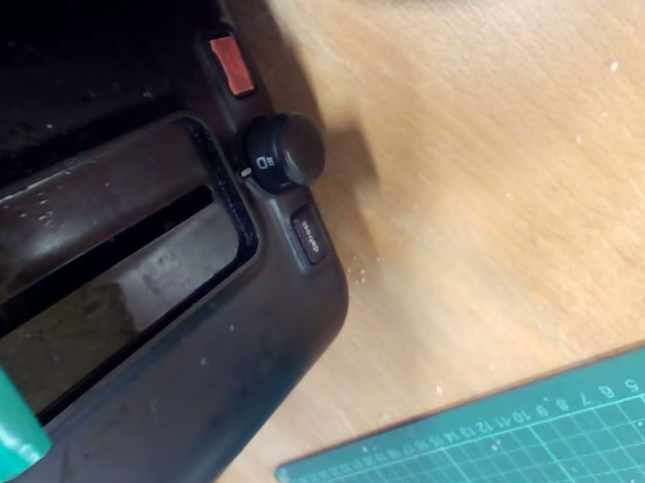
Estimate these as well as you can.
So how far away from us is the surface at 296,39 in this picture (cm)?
Close to 32.5 cm.
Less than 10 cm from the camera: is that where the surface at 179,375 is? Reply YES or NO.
NO
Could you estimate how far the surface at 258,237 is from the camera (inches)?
The depth is 10.9 in.
